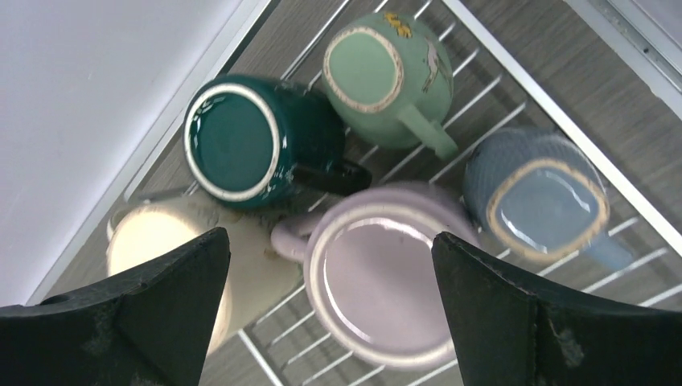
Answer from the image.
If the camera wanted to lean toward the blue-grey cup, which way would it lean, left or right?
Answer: right
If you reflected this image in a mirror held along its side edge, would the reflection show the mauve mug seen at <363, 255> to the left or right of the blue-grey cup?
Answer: right
